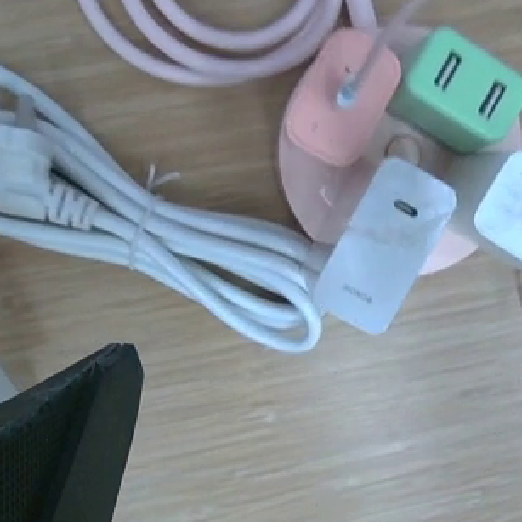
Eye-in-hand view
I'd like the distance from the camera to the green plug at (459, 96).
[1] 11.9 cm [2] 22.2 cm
[2]

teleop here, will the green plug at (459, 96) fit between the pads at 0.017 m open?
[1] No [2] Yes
[1]

